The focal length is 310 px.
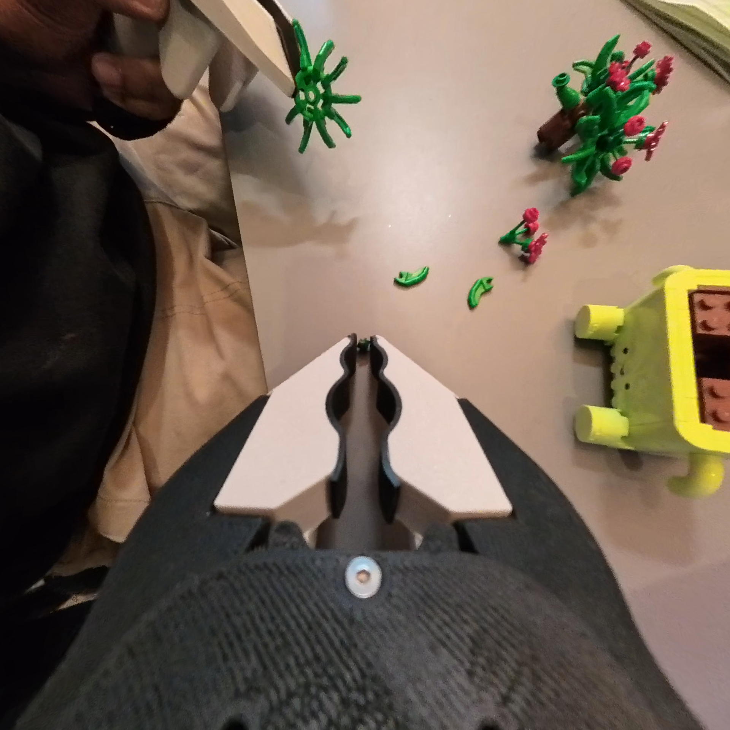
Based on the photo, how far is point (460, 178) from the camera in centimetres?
17.9

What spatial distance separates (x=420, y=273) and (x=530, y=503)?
12.4cm

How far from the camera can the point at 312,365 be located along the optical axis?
10.8cm

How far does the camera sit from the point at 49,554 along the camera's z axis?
0.606 ft

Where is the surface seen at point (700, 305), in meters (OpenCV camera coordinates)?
(0.120, -0.021, 0.109)

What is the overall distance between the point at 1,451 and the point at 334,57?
30.2 centimetres

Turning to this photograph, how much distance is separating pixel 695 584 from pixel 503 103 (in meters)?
0.263

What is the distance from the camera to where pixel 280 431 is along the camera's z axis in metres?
0.082

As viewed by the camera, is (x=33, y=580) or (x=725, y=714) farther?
(x=33, y=580)

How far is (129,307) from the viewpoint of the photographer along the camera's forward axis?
182 mm

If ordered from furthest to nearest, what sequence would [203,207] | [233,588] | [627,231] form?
1. [203,207]
2. [627,231]
3. [233,588]

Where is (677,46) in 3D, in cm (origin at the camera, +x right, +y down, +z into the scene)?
(19.8, -20.2, 19.4)

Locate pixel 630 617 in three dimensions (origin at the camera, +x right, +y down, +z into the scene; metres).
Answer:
(0.042, 0.040, 0.049)

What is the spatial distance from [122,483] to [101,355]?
84 mm

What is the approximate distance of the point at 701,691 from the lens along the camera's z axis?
11.2 cm

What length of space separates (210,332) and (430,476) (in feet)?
0.660

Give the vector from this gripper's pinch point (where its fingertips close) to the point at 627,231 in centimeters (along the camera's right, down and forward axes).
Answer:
(14.0, -5.7, 1.1)

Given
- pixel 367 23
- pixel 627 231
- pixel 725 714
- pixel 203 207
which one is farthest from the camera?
pixel 203 207

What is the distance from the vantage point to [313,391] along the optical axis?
0.096 meters

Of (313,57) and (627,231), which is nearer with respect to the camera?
(627,231)

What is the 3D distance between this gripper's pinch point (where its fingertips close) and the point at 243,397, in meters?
0.106

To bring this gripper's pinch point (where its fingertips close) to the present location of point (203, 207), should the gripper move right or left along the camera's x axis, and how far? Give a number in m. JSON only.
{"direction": "left", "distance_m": 0.148}

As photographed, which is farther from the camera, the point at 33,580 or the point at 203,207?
the point at 203,207

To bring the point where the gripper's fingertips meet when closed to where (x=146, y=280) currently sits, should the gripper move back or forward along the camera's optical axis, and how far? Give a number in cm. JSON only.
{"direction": "forward", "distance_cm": 4.9}

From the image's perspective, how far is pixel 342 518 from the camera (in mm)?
137

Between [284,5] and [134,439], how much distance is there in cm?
33.7

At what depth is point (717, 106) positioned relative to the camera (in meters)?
0.180
